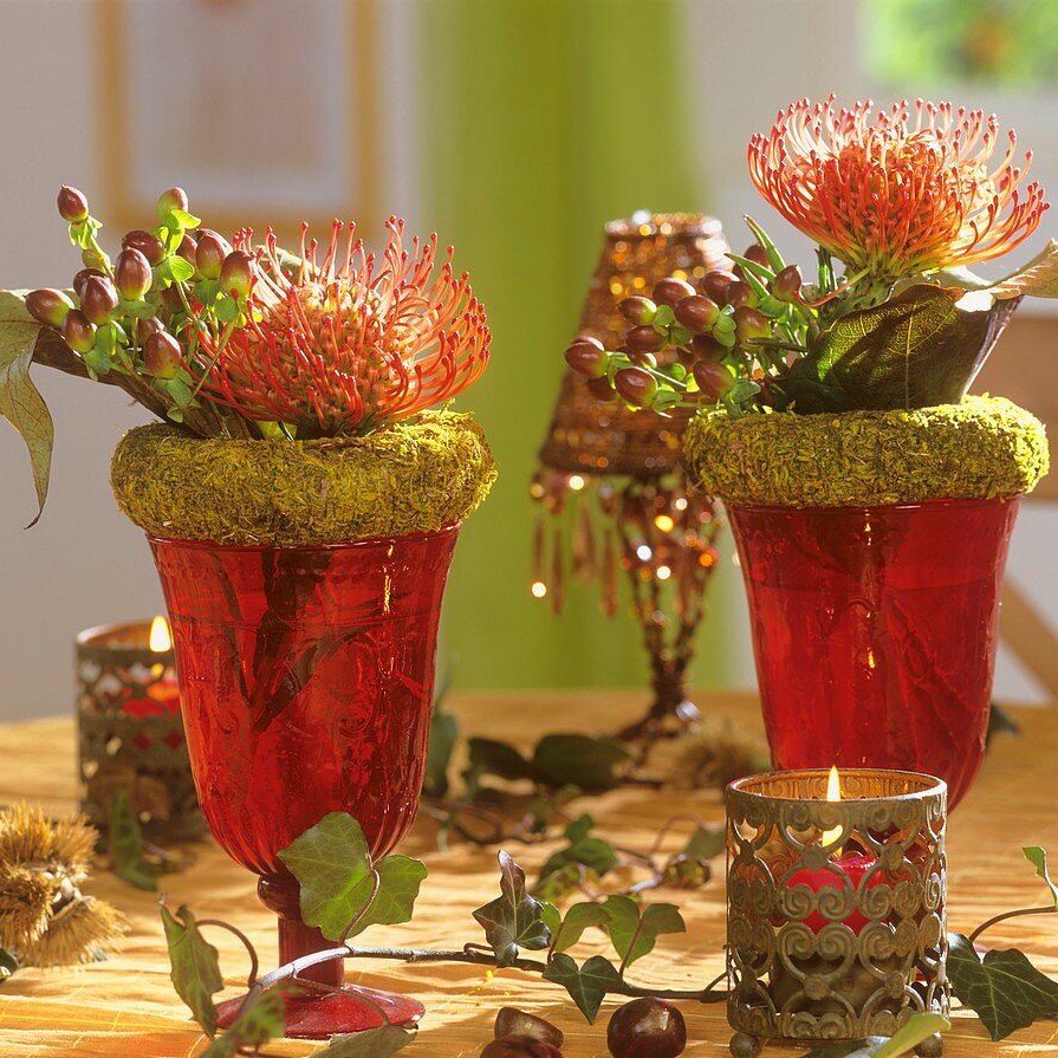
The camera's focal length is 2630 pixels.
Tell me the distance between the camera and the metal filigree votive holder at (134, 733). [mm] No need to be exact. Number only.
1170
Tell me the distance between the camera and the protea flower head at (896, 186). [mm] No need to be exact. Number only.
924
Tell me the distance between the camera and the lit candle at (835, 875). [mm] No need to be exact. Number only.
849
